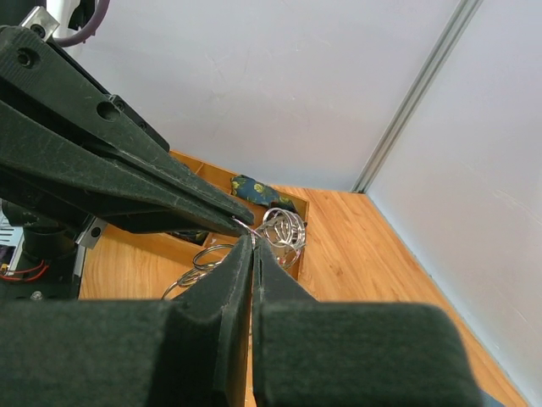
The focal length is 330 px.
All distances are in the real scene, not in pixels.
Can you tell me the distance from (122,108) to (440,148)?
2.594ft

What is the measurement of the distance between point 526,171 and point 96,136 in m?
0.735

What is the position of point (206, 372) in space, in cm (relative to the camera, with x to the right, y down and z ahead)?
(-1.0, 2.8, 5.3)

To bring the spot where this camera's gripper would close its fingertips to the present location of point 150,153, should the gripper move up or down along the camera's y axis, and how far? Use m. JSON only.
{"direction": "up", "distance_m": 0.041}

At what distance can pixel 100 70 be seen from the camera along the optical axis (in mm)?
640

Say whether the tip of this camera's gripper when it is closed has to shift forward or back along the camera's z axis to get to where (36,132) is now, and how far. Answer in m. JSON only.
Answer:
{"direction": "back", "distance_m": 0.022}

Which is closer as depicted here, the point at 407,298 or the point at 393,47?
the point at 407,298

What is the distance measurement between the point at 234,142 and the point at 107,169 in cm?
69.2

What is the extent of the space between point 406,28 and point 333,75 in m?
0.196

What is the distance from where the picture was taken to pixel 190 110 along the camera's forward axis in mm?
739

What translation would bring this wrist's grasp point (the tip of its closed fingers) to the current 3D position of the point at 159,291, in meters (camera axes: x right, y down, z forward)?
(-0.161, 0.118, 0.356)

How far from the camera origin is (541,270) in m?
0.581

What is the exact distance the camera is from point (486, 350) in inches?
24.84

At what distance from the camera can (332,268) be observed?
26.62 inches

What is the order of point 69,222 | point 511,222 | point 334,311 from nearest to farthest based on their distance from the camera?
1. point 334,311
2. point 69,222
3. point 511,222

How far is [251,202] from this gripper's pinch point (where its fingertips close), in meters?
0.520

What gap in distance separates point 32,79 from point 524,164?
75.9cm

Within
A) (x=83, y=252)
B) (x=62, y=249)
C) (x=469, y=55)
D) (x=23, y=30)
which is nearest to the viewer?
(x=23, y=30)

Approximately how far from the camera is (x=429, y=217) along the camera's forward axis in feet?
2.624

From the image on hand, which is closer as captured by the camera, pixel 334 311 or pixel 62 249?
pixel 334 311

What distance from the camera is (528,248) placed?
1.975ft

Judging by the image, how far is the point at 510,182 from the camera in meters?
0.639

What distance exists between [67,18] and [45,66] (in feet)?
0.845

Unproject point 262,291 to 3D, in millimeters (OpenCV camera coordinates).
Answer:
(-1, 23, 85)

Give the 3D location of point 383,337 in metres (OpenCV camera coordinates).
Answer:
(0.011, 0.013, 0.031)

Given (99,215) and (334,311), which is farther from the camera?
(99,215)

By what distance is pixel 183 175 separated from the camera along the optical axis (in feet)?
0.492
